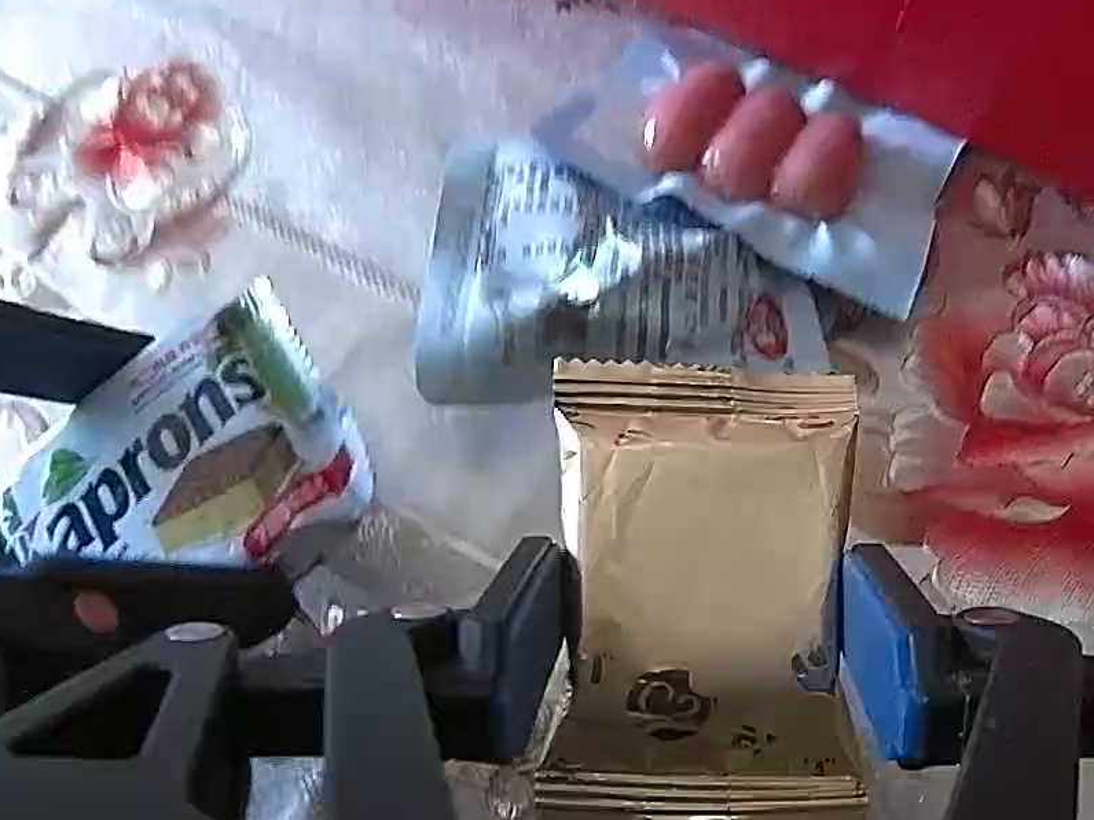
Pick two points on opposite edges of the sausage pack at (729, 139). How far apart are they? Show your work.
Real size ≈ 8.7 cm
Edge pixels: (603, 82), (932, 231)
Size in the image = √((932 − 603)² + (231 − 82)²) = 361 px
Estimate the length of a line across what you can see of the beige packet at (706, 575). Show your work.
Real size ≈ 6.0 cm
Edge pixels: (697, 817), (715, 368)
Size in the image = √((715 − 697)² + (817 − 368)²) = 449 px
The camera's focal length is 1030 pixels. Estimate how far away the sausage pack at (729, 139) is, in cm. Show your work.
Distance from the camera = focal length × real size / size in the image = 1030 × 8.7 / 361 = 24.8 cm
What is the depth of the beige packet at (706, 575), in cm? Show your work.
Distance from the camera = focal length × real size / size in the image = 1030 × 6.0 / 449 = 13.8 cm
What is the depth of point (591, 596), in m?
0.131
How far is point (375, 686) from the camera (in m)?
0.078
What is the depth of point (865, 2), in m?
0.233
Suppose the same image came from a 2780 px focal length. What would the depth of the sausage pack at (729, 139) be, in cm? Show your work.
Distance from the camera = focal length × real size / size in the image = 2780 × 8.7 / 361 = 67.0 cm
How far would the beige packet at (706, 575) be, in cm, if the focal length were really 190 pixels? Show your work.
Distance from the camera = focal length × real size / size in the image = 190 × 6.0 / 449 = 2.5 cm
